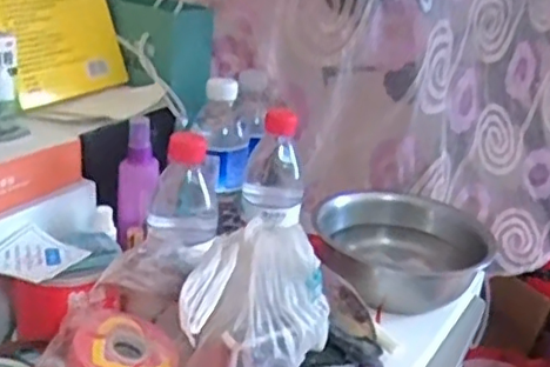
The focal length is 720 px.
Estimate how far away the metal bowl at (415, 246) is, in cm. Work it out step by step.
Endpoints: (313, 223), (496, 250)
Real size: about 21.7 cm
Size in the image = sqrt((496 - 313)^2 + (250 - 223)^2) = 185 px
Depth = focal length * real size / size in the image = 720 * 21.7 / 185 = 84.5 cm
